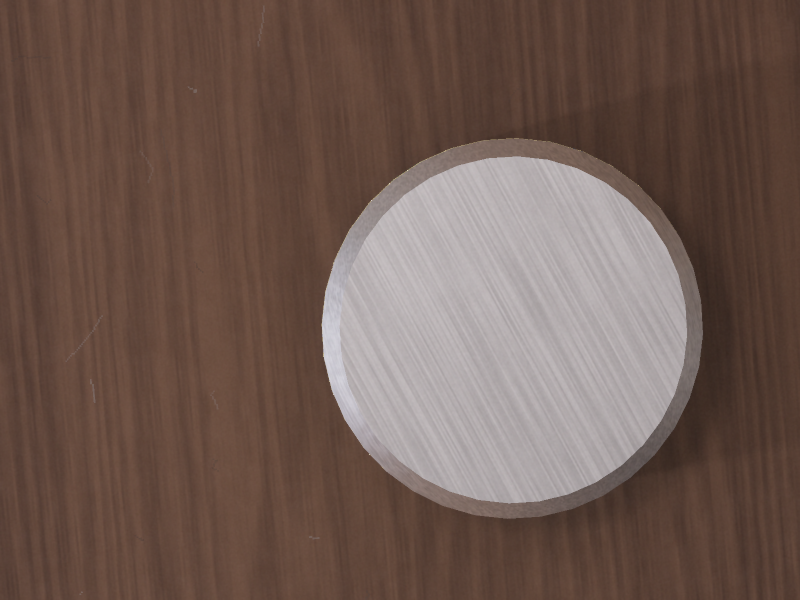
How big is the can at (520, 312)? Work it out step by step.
Real span ~ 8.4 cm
Endpoints: (428, 497), (597, 159)
Span in the image = sqrt((597 - 428)**2 + (497 - 159)**2) = 378 px
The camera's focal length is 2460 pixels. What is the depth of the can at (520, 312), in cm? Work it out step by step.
Distance = focal length * real span / span in the image = 2460 * 8.4 / 378 = 54.7 cm
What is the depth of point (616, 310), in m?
0.544
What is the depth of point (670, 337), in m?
0.544
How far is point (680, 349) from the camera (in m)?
0.544
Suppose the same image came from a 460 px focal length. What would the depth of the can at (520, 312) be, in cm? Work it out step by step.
Distance = focal length * real span / span in the image = 460 * 8.4 / 378 = 10.2 cm
